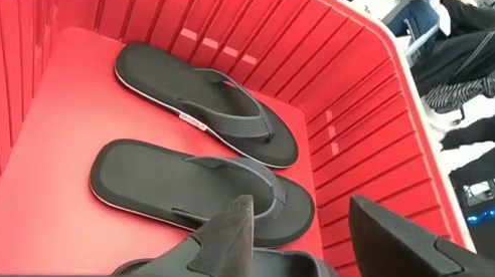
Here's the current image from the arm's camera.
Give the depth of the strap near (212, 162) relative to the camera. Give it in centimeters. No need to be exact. It's 41 cm away.
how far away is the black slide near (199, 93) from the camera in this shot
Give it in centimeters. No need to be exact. About 46 cm.
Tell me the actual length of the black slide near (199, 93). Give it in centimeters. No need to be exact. 29 cm.
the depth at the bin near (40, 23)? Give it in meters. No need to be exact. Its depth is about 0.30 m.
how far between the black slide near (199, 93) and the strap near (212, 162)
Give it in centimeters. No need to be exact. ~11 cm
